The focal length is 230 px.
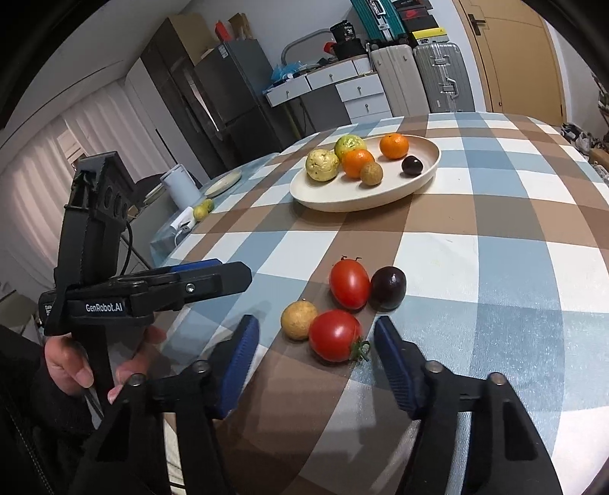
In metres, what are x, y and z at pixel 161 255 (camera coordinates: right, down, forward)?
(-0.932, -0.045, 1.192)

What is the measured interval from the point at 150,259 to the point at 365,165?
5.132ft

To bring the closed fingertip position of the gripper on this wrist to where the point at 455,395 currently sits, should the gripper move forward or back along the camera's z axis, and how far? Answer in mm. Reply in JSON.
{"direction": "back", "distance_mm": 71}

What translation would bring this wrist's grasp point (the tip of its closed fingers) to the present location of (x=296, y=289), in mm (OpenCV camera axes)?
(-20, -10, 105)

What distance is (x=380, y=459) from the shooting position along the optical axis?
0.328 feet

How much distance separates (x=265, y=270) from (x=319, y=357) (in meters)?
0.141

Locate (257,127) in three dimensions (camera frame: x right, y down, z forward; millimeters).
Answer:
(-704, -1660, 2458)

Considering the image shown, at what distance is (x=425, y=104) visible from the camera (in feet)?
4.870

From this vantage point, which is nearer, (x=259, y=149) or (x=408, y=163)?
(x=408, y=163)

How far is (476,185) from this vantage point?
236 mm

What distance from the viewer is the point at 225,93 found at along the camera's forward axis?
7.142 ft

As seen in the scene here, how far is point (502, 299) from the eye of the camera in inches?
5.34

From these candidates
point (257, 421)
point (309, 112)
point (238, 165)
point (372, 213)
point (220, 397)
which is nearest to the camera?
point (220, 397)

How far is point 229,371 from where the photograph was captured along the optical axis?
8.0 centimetres

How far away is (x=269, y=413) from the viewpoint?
14.7 centimetres

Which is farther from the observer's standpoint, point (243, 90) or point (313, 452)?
point (243, 90)

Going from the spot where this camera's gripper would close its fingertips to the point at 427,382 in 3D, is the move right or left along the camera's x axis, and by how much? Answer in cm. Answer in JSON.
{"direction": "right", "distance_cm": 4.0}

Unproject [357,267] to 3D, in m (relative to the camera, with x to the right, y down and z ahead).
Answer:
(0.033, 0.004, 0.184)

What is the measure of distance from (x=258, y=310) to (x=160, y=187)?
1.618 metres

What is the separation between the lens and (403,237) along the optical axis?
0.743 feet

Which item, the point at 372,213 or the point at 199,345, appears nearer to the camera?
the point at 199,345

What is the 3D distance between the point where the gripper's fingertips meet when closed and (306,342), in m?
0.063

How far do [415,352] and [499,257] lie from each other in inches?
5.78

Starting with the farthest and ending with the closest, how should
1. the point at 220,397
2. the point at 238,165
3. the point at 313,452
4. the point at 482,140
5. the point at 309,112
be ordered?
the point at 238,165 > the point at 309,112 > the point at 482,140 > the point at 313,452 > the point at 220,397

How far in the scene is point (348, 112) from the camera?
1918 mm

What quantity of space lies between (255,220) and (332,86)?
2788 millimetres
